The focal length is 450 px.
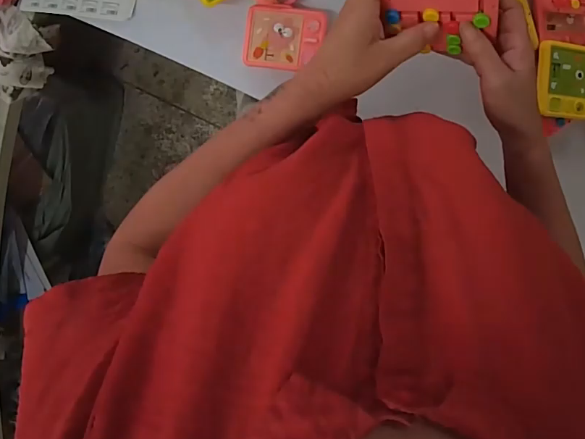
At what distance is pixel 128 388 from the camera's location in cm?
19.1

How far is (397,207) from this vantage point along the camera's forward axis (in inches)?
9.90

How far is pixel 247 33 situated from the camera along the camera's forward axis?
0.542m

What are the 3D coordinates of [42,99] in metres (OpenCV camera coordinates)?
(-0.646, -0.294, 0.978)

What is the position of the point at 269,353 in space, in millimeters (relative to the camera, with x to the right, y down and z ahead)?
(-11, 60, 194)

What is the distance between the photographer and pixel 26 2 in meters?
0.561

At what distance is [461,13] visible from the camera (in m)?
0.319

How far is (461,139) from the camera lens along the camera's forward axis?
0.312 meters

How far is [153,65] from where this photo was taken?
1.256 meters

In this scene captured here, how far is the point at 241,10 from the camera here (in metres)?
0.556

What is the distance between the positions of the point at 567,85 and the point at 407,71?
251mm

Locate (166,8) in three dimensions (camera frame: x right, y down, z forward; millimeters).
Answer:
(-183, -294, 560)

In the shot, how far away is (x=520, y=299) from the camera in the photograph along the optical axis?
217 millimetres
